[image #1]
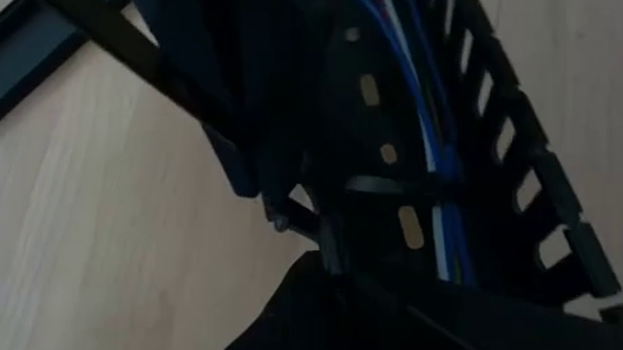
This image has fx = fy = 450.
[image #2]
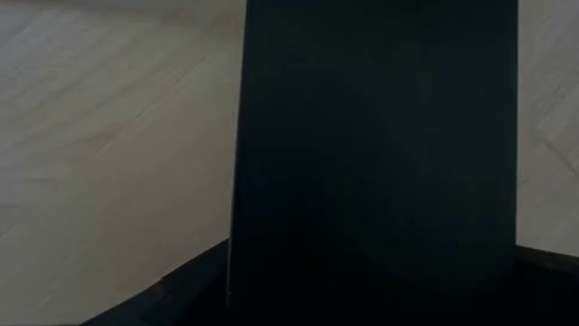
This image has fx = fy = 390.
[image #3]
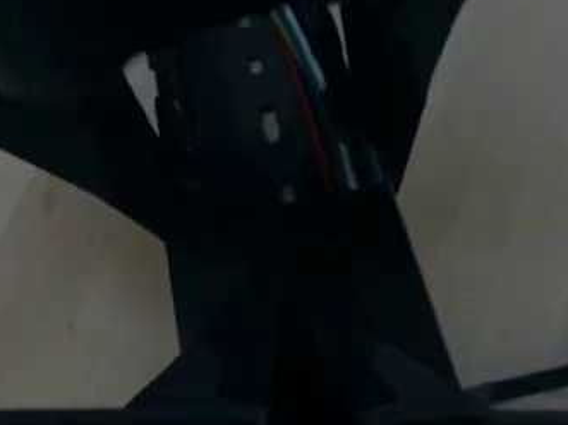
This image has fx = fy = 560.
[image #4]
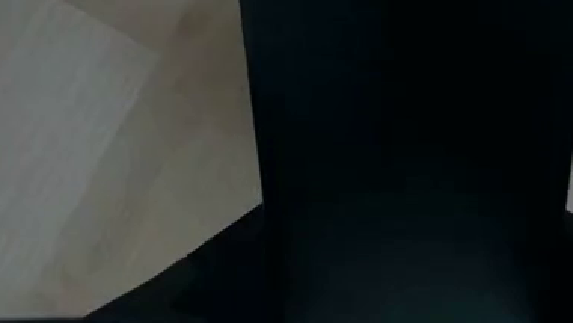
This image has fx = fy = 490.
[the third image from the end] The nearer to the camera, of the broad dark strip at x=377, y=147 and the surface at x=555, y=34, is the broad dark strip at x=377, y=147.
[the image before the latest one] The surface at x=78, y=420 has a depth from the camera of 3.5 cm.
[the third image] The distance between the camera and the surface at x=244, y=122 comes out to 12.1 cm.
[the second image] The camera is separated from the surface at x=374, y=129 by 8.2 cm.
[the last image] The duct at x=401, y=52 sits 6.8 cm from the camera.
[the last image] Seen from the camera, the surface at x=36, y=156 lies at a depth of 13.5 cm.
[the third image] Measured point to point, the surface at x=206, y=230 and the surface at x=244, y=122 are 2.5 cm apart.
